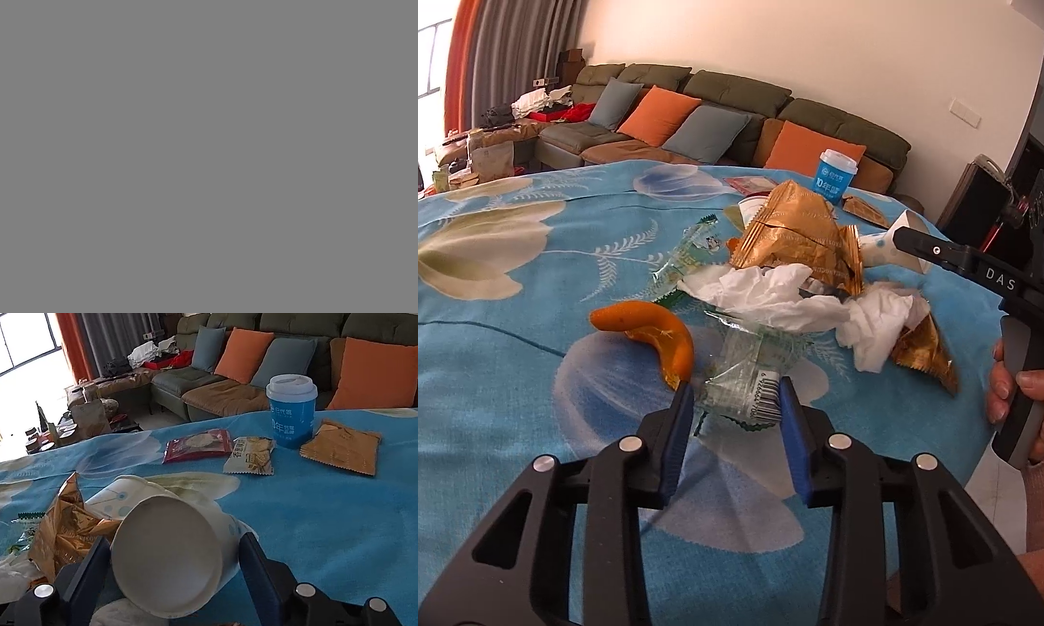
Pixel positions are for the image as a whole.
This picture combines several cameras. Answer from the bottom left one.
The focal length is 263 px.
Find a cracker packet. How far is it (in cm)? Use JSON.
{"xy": [249, 454], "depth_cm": 26.0}
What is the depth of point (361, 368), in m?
0.824
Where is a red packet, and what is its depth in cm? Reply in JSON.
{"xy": [199, 444], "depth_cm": 30.9}
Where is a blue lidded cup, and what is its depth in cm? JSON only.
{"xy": [292, 410], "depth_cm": 24.7}
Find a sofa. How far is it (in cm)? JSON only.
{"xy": [320, 366], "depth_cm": 110.8}
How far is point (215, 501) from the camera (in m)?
0.227
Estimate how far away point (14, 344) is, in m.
2.944
